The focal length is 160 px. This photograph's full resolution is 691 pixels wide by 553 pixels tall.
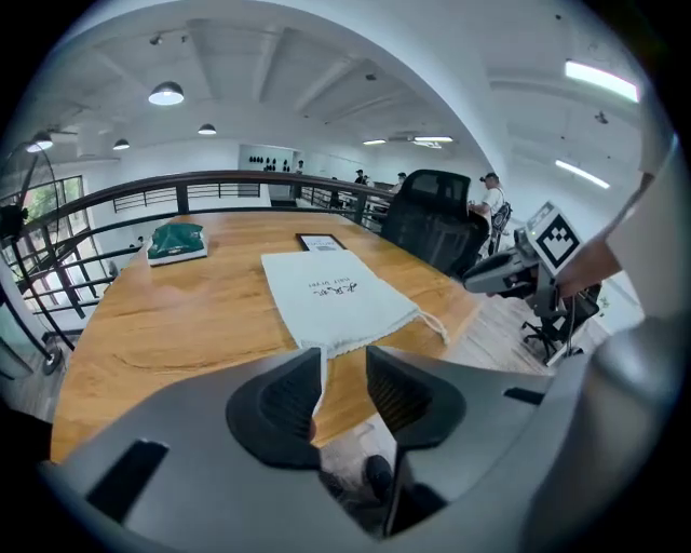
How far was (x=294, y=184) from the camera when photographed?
3.211ft

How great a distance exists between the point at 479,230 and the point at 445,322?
0.406 metres

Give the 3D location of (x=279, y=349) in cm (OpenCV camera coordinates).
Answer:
(-9.3, 11.3, 21.1)

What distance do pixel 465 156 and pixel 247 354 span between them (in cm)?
644.5

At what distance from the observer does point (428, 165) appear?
4.630 meters

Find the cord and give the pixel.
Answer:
(324, 372)

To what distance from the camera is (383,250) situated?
2.168 feet

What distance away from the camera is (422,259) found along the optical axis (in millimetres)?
657

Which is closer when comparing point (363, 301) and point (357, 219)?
point (363, 301)

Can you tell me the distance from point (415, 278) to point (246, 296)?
0.465 m

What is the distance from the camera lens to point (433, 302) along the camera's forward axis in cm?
38.7

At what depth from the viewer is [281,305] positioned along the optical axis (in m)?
0.275

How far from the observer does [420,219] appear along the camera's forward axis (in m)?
0.678

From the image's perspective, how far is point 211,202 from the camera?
4535 mm

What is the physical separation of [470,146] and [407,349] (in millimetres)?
6378

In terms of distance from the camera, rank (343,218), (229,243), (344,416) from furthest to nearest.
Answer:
(343,218), (229,243), (344,416)

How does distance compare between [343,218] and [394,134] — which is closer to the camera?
[343,218]

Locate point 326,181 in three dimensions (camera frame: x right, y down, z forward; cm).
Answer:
(-12.5, -63.8, 107.4)
